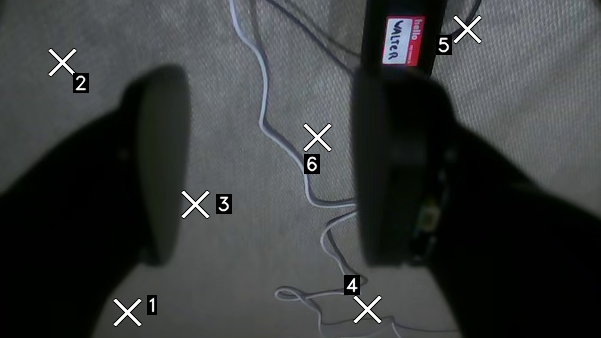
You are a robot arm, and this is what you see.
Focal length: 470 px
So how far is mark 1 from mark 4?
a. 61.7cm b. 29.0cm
a.

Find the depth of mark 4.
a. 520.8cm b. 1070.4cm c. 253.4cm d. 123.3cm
d.

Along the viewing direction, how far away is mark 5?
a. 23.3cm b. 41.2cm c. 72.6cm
c.

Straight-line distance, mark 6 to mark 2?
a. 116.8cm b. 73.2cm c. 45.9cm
c.

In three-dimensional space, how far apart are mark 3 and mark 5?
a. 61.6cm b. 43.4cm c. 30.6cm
a.

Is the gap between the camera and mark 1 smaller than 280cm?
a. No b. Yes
b.

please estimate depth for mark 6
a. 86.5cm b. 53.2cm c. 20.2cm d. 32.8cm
a.

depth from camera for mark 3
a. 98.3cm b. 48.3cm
a.

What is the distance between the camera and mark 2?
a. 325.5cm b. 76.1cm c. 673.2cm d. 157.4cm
b.

